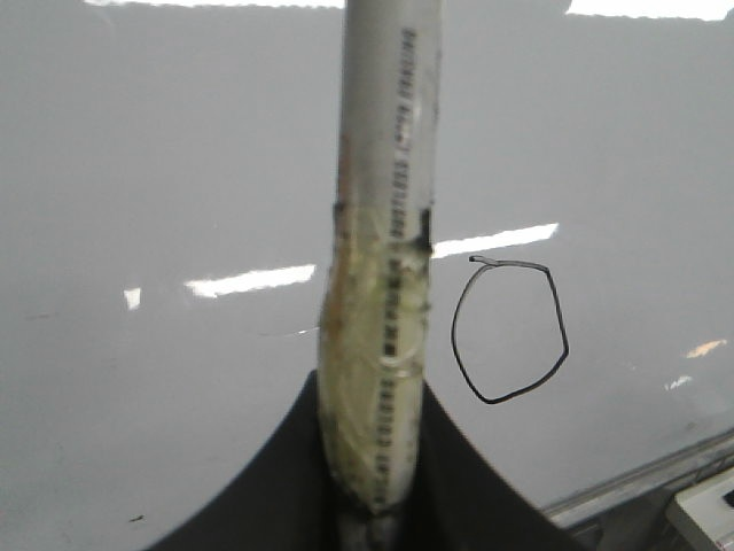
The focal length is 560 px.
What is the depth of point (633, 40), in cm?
44.7
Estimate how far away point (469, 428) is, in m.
0.38
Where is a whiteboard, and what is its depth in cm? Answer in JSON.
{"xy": [172, 172], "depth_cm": 30.2}
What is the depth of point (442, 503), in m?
0.07
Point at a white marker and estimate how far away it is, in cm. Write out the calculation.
Location: (384, 231)
Endpoints: (330, 271), (429, 278)
Span in the image = sqrt((429 - 330)**2 + (278 - 271)**2) = 99 px
Physical span ~ 1.3 cm
Depth = focal length * physical span / span in the image = 560 * 1.3 / 99 = 7.4 cm
